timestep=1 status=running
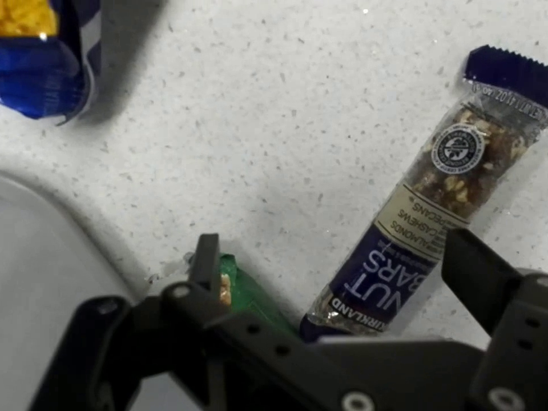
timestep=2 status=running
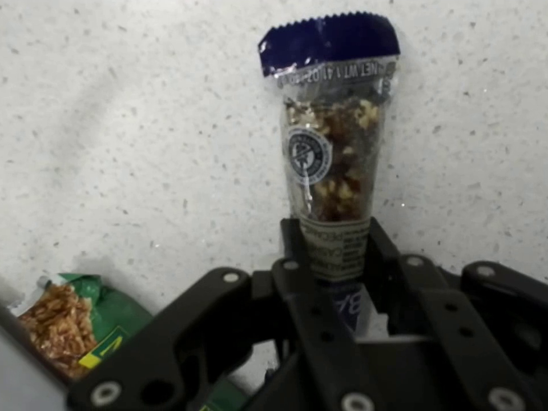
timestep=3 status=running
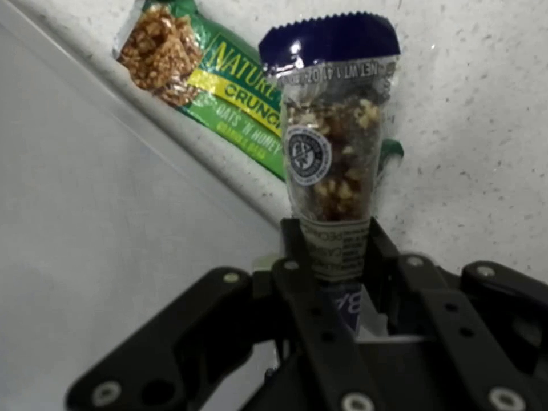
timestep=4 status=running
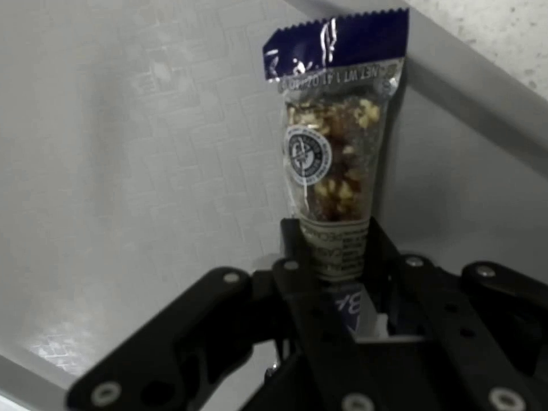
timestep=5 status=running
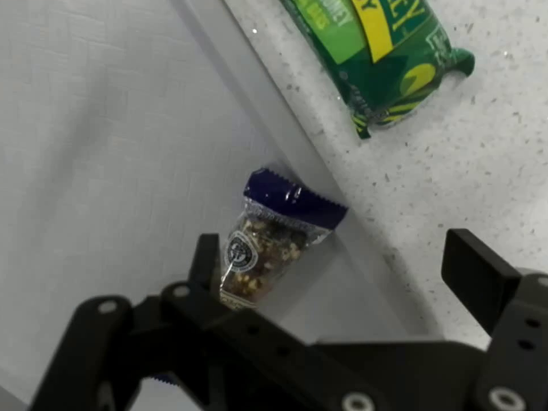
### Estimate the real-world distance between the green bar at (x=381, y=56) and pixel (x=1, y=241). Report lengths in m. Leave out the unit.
0.215

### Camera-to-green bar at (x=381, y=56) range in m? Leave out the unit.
0.147

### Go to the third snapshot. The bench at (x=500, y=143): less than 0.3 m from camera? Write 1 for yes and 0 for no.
1

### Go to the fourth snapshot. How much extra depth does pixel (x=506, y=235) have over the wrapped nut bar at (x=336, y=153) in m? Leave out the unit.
0.041

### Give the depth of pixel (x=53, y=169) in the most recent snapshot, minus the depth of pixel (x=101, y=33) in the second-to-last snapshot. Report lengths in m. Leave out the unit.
0.040

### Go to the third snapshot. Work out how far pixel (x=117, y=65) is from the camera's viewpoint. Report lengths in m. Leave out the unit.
0.196

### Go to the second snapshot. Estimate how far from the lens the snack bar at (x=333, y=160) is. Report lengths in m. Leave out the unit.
0.136

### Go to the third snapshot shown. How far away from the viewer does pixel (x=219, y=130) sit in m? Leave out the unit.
0.179

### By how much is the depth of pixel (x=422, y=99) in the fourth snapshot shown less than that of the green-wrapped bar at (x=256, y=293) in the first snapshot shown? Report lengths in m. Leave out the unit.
0.048

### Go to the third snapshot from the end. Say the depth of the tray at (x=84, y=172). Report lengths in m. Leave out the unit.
0.219

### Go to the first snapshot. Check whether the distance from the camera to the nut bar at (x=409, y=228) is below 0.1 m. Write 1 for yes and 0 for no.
0

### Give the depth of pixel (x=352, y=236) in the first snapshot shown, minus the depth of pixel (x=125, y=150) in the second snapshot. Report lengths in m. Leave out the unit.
0.041

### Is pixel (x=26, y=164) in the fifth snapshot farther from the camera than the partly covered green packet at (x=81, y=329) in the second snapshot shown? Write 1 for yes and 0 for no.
1

